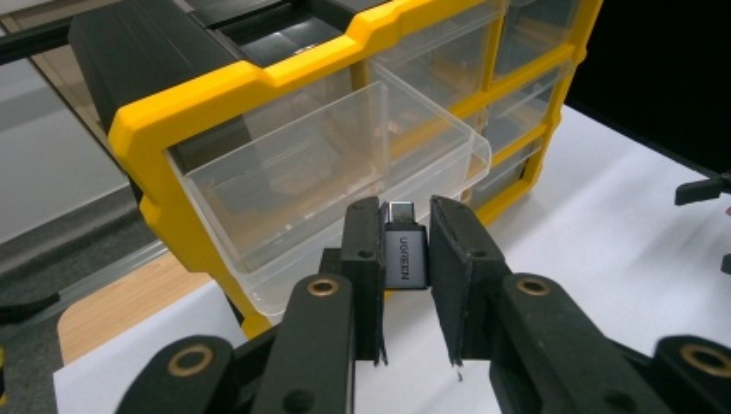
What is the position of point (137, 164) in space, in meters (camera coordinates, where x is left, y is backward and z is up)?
(0.099, -0.161, 0.018)

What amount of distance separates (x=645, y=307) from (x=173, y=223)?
1.539 feet

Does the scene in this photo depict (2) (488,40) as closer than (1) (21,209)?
Yes

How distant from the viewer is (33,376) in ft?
3.392

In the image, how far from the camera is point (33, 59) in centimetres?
99.4

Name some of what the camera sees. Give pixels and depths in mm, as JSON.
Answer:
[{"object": "small grey USB adapter", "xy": [406, 254], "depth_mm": 96}]

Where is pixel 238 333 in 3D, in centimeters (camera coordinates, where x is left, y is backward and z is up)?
(14.1, -41.6, -14.3)

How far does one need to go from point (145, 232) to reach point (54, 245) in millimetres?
317

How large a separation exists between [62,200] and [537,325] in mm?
1605

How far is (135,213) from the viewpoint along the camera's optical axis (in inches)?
54.32

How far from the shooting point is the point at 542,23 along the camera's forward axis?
318 millimetres

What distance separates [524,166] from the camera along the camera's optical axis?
483 millimetres

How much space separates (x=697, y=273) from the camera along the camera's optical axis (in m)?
0.424

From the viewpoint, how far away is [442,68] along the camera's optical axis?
0.876ft

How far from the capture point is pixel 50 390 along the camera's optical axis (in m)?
1.007

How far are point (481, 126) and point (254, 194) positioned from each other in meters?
0.216

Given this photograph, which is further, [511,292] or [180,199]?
[180,199]

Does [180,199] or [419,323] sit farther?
[419,323]
